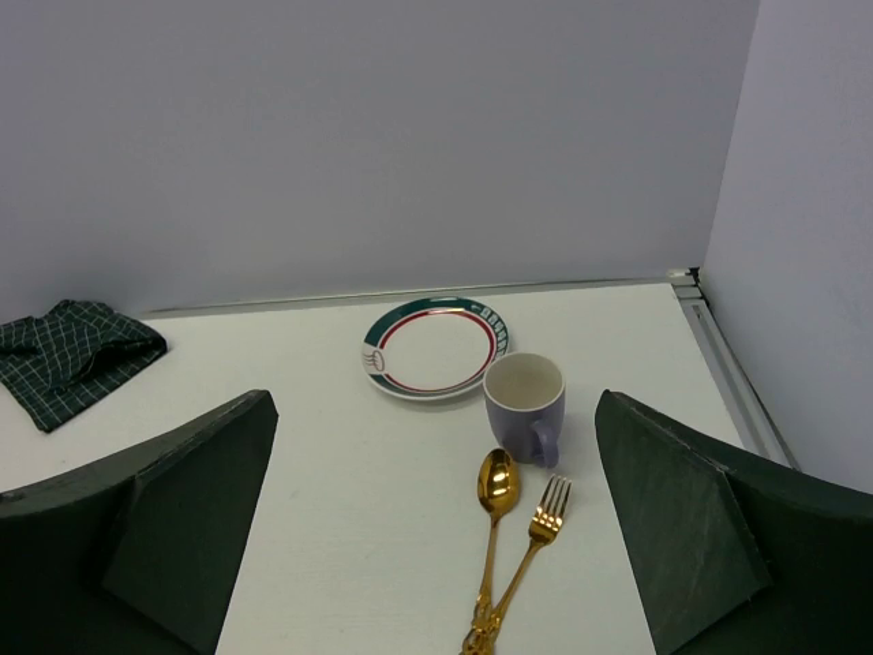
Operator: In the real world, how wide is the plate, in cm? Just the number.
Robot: 19.7
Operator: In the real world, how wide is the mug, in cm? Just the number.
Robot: 7.4
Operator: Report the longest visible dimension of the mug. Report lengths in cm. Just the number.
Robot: 11.3
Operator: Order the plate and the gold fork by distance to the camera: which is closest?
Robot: gold fork
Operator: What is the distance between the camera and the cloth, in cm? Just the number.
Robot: 79.7
